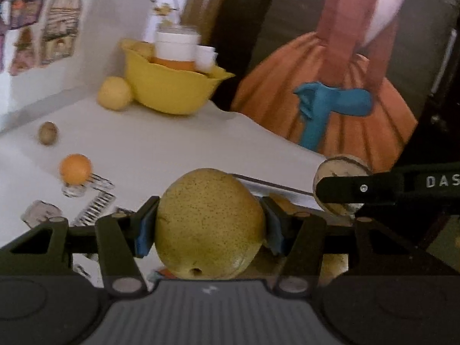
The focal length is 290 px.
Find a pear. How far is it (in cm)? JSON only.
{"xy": [211, 223], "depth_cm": 11.4}
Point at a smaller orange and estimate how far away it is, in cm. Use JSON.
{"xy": [76, 168], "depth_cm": 26.9}
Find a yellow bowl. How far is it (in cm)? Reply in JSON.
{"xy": [166, 90], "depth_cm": 47.5}
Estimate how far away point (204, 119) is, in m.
0.567
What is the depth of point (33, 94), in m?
0.322
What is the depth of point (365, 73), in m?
0.756
